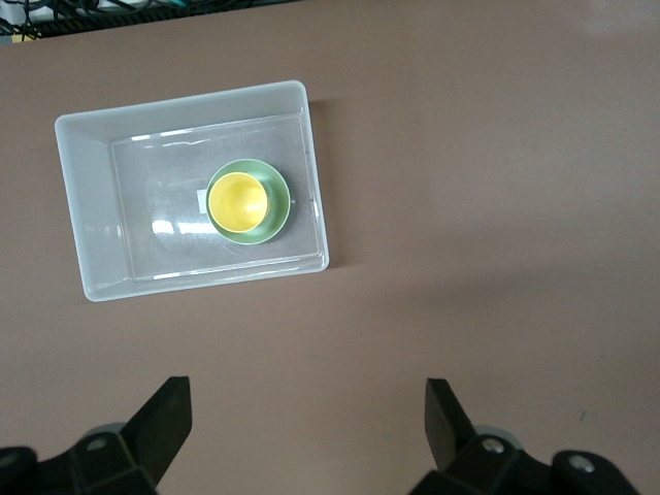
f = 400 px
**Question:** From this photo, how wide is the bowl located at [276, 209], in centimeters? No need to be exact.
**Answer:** 11 centimeters

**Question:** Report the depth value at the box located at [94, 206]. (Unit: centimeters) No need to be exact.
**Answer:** 55 centimeters

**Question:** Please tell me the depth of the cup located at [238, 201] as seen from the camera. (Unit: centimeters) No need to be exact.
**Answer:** 54 centimeters

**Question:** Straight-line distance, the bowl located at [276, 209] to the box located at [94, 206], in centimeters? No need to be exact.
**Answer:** 25 centimeters

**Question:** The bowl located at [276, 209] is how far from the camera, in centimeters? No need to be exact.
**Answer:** 55 centimeters

